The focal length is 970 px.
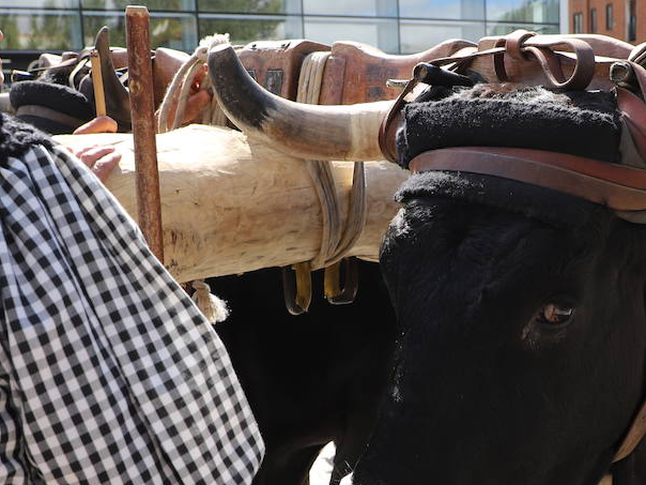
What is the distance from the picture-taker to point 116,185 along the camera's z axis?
75.1 inches

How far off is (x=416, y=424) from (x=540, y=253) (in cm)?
39

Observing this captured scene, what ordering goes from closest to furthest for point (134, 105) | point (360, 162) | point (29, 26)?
point (134, 105) → point (360, 162) → point (29, 26)

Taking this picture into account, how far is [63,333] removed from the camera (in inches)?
45.0

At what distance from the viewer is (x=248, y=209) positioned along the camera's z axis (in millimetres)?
2081

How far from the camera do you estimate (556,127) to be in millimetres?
1904

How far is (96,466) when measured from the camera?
117 cm

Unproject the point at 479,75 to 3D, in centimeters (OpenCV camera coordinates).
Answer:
(36, -38, 226)

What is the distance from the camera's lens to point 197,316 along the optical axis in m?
1.30

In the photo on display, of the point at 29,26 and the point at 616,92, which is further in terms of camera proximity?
the point at 29,26

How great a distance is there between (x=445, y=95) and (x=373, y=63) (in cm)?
66

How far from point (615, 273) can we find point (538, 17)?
2545 centimetres

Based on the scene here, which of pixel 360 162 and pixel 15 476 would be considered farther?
pixel 360 162

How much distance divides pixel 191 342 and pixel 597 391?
0.97m

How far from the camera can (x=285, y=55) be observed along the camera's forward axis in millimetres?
2954

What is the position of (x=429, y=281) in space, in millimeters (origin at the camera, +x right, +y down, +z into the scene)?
(200, 72, 1804)

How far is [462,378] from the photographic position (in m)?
1.74

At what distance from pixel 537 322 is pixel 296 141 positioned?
663mm

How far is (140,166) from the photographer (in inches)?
69.7

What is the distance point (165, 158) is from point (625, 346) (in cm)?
102

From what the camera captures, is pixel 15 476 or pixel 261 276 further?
pixel 261 276

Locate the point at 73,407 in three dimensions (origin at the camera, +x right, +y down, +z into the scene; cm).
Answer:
(-29, 19, 115)

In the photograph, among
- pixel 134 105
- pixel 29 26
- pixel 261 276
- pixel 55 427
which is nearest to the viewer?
pixel 55 427
